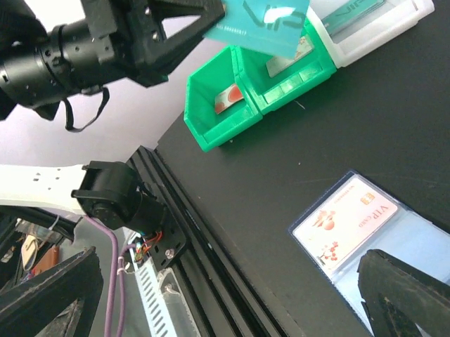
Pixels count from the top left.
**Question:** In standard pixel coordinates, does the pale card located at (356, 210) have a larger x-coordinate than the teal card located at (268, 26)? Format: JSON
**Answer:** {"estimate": "yes"}

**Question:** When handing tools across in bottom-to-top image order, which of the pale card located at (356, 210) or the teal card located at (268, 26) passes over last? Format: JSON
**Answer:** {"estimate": "the teal card"}

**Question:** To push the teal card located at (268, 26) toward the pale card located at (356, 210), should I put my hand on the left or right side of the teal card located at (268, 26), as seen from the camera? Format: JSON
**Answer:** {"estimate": "left"}

